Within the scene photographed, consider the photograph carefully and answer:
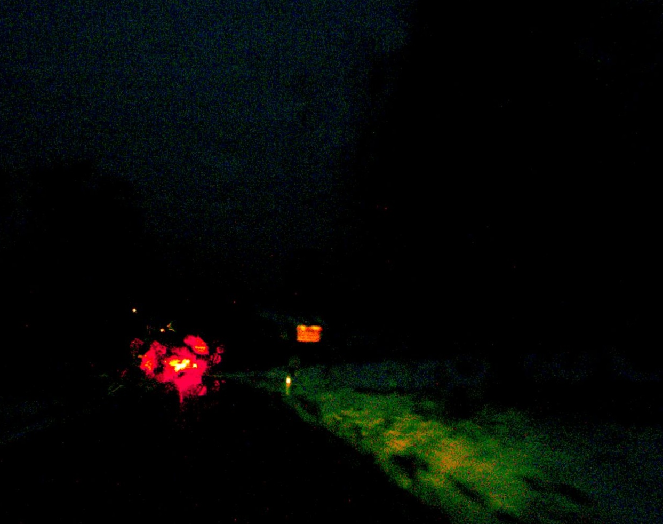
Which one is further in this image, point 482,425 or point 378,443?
point 378,443

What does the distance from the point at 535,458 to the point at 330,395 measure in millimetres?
13941

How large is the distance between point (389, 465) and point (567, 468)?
2.46m

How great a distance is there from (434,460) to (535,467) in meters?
1.44

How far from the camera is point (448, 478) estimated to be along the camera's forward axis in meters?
5.82

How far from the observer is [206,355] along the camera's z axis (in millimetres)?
51893

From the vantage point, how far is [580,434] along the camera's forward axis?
6.05 metres

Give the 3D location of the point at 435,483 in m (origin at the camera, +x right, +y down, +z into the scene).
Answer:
(1.21, 2.50, 5.79)

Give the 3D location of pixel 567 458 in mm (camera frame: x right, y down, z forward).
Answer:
(2425, 1995, 5404)

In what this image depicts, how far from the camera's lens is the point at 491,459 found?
5.93m

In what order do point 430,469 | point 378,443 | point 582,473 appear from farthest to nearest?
point 378,443 → point 430,469 → point 582,473

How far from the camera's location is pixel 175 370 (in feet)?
138

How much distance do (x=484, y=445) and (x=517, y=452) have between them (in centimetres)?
69

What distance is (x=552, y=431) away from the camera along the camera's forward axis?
252 inches

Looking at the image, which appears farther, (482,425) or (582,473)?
(482,425)

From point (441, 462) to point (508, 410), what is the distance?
2.42 m

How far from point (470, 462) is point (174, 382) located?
3957 cm

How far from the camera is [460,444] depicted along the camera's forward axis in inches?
272

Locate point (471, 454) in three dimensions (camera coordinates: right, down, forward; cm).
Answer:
(170, 231, 624)

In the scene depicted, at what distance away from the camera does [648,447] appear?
16.6 ft

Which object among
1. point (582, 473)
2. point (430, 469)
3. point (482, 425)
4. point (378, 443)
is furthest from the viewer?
point (378, 443)

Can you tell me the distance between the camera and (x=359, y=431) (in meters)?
9.40
